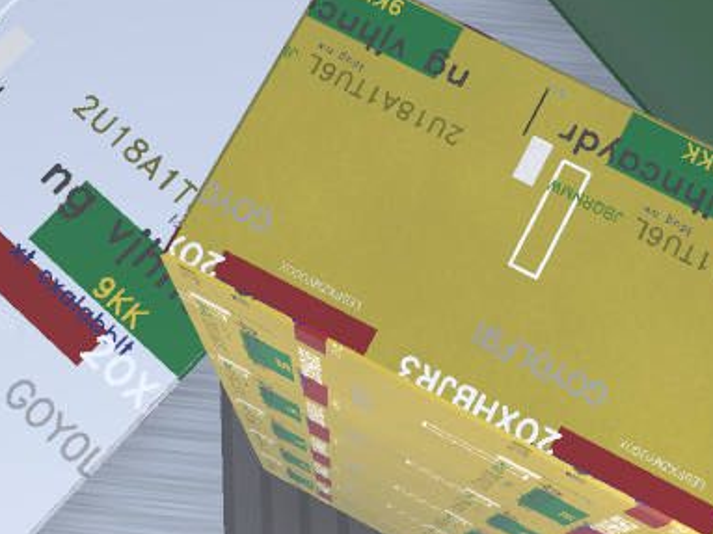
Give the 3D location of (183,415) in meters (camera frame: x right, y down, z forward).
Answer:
(-0.063, 0.054, 0.504)

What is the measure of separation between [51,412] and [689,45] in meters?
0.252

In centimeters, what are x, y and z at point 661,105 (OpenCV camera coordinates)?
(11.0, -5.8, 50.1)

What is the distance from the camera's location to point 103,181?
51.5cm

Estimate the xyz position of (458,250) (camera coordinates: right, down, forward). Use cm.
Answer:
(1.5, -0.2, 20.6)

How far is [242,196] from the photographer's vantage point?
207mm

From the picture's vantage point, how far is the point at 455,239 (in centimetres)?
20.6

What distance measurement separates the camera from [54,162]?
51.6cm

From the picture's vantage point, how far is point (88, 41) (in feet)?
1.733

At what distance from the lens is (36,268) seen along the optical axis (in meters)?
0.506

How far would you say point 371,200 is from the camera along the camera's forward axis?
207mm

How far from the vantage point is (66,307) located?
503 mm

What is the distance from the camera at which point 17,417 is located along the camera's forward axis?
49.3 centimetres
